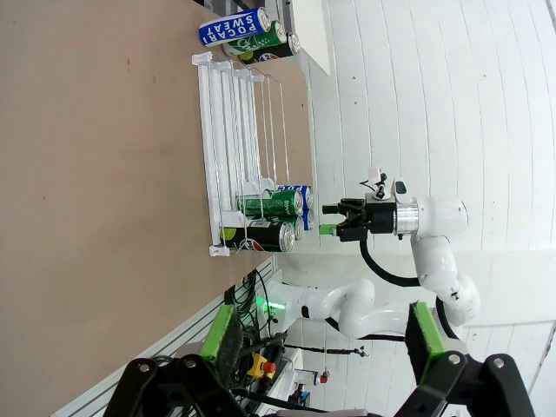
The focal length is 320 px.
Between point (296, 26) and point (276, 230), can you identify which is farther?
point (296, 26)

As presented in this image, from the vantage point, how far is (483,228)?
173.2 cm

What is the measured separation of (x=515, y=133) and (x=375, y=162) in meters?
0.986

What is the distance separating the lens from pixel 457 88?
1652 millimetres

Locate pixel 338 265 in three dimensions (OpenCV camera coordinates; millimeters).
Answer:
(442, 387, 2218)

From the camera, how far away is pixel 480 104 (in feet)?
5.274

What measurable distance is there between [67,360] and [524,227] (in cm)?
229.3

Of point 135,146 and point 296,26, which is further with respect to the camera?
point 296,26

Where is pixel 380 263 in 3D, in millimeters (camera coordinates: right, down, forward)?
(702, 354, 2050)

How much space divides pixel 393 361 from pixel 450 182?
4.400 feet

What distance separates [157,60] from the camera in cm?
43.6

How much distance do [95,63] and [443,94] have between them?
1.954m

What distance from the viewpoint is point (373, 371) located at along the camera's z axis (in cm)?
210.7

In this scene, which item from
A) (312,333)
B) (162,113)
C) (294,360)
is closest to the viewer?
(162,113)

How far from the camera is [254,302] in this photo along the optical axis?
1.067 meters

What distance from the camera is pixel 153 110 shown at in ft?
1.441

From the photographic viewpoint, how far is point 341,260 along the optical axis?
7.214ft

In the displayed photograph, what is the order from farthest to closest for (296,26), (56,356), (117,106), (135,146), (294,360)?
(294,360) > (296,26) > (135,146) > (117,106) > (56,356)

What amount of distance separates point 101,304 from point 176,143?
0.280 meters

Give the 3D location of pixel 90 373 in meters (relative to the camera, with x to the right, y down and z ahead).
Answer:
(-0.243, 0.211, 0.322)

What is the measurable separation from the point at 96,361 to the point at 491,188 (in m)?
2.114

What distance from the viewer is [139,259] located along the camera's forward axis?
0.423 metres
